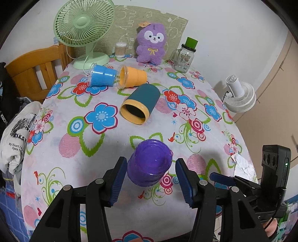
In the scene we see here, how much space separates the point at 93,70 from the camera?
26.3 centimetres

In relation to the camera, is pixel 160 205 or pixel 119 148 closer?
pixel 160 205

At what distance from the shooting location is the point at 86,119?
24.5 centimetres

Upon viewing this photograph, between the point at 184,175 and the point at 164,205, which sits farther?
the point at 164,205

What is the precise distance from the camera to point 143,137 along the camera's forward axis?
256 millimetres

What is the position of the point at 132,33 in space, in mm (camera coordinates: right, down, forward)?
(-88, -471, 410)

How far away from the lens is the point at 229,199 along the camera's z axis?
55mm

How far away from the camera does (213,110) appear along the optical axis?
15.21 inches

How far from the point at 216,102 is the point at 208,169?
31.8 centimetres

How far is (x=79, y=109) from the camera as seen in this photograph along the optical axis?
257 millimetres

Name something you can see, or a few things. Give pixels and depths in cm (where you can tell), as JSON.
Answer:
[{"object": "purple cup", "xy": [151, 163], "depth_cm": 14.2}, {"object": "blue cup", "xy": [102, 77], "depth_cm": 28.4}, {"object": "green fan", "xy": [84, 28]}, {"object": "orange cup", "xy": [133, 77], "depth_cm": 29.9}, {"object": "flowered tablecloth", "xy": [104, 149], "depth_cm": 21.9}]

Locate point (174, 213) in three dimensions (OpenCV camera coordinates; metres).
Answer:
(0.047, 0.160, 0.174)

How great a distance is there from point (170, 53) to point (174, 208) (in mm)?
687

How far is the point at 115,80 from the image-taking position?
34.1 cm

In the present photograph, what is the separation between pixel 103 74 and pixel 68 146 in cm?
21.7

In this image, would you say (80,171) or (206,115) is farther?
(206,115)

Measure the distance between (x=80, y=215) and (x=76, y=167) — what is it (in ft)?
0.314

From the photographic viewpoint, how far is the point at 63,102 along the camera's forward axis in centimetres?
25.5
